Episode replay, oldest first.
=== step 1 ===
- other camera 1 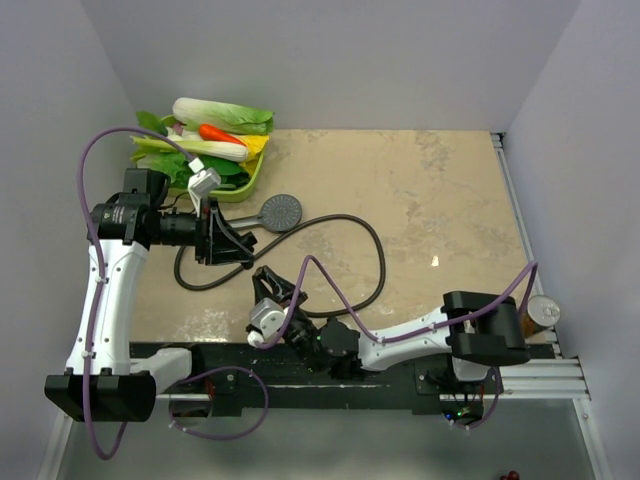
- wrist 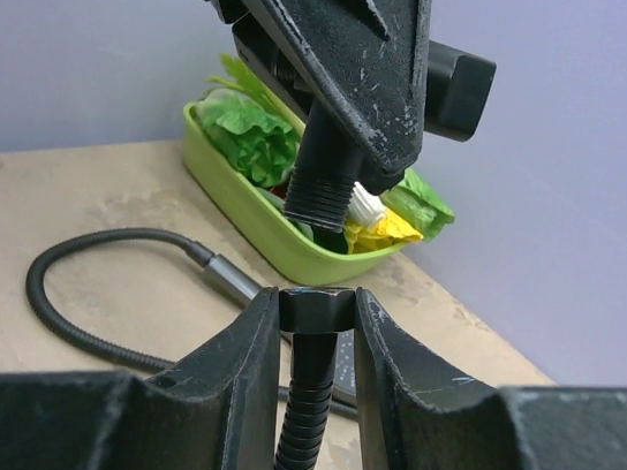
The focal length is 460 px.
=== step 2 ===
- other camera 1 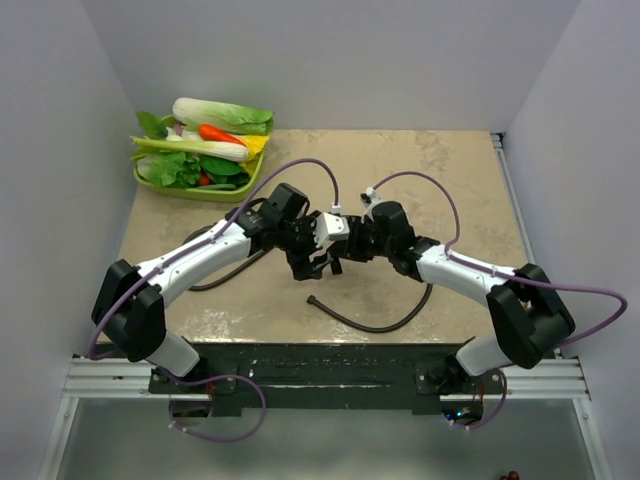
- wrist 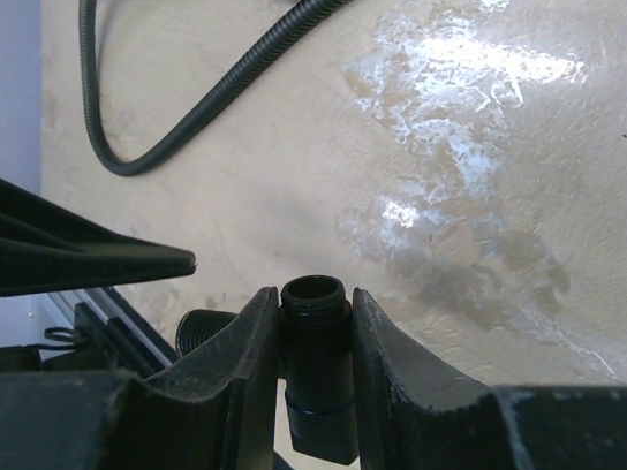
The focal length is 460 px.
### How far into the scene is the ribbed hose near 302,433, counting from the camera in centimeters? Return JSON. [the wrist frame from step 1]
{"answer_cm": 14.4}

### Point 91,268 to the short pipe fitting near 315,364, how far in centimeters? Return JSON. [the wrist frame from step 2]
{"answer_cm": 7.1}

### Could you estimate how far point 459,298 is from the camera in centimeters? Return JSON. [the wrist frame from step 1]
{"answer_cm": 78.5}

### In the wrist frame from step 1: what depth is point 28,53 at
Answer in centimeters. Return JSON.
{"answer_cm": 50.6}

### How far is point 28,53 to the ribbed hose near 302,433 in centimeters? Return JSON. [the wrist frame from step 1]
{"answer_cm": 54.7}

